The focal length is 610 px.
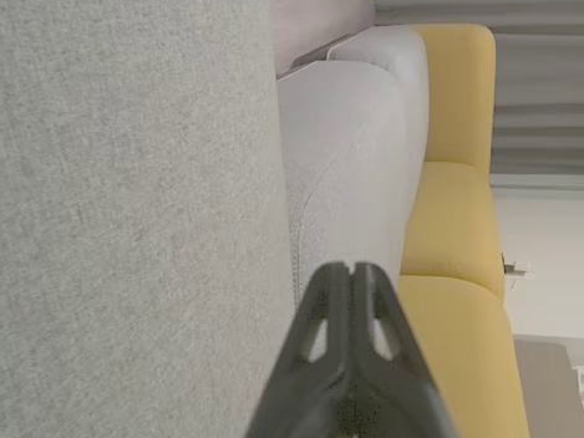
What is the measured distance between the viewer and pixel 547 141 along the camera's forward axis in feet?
11.615

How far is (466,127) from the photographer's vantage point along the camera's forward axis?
275.4 cm

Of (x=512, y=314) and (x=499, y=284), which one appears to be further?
(x=512, y=314)

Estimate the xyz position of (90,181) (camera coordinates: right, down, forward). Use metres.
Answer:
(-0.065, -0.012, 0.203)

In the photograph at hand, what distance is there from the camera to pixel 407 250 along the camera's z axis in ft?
6.068

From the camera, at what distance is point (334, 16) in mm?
2399

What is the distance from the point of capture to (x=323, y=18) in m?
2.184

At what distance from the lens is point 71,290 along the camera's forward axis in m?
0.194

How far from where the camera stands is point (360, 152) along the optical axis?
95.6 cm

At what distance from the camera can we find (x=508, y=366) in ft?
4.453

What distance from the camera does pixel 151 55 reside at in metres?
0.241

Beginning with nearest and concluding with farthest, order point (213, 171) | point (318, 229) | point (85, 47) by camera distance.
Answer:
point (85, 47), point (213, 171), point (318, 229)

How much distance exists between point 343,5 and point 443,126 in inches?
27.96

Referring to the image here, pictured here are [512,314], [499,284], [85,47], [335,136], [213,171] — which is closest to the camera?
[85,47]

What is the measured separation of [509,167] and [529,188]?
30.6 centimetres

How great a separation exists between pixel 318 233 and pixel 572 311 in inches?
67.93

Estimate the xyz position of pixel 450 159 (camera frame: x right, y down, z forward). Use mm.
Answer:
(742, -279, 2803)

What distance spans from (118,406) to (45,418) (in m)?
0.038

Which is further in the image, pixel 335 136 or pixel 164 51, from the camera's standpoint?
pixel 335 136

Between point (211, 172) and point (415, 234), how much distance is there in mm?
1735

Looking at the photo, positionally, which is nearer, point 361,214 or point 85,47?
point 85,47

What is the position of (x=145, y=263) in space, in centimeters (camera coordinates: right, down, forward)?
(-5.5, 1.7, 23.3)

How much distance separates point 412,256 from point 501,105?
207.1cm
